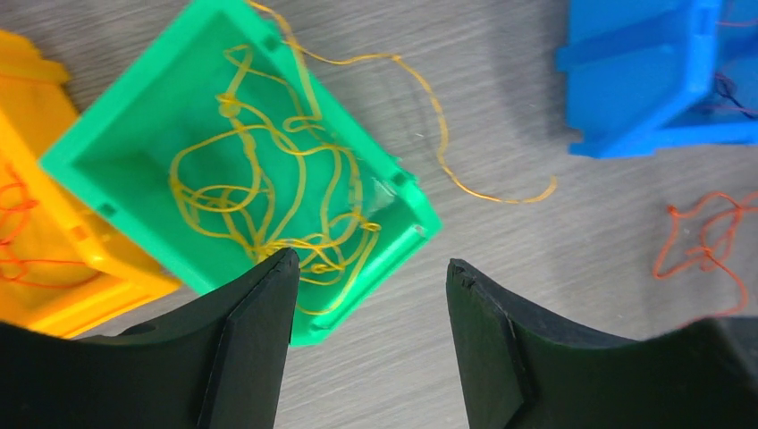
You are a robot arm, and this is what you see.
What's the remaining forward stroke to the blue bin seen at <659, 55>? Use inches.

4.0 inches

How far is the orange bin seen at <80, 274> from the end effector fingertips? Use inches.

8.9 inches

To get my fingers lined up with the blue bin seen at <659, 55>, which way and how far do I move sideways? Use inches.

Right 5.7 inches

